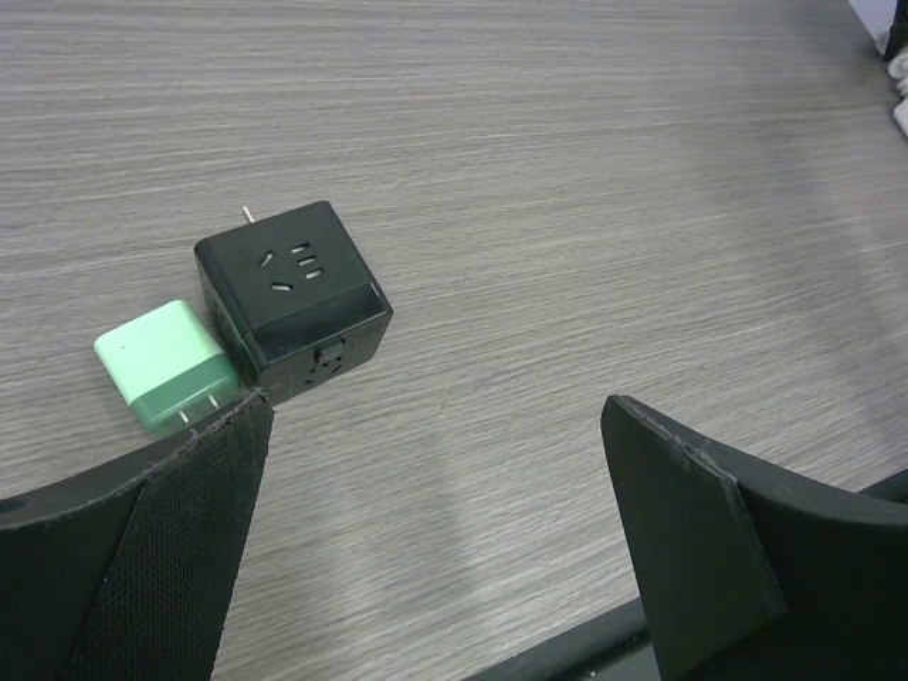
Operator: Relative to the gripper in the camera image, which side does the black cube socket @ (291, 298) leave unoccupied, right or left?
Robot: right
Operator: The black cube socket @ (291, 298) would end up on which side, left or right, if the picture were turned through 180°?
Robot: right
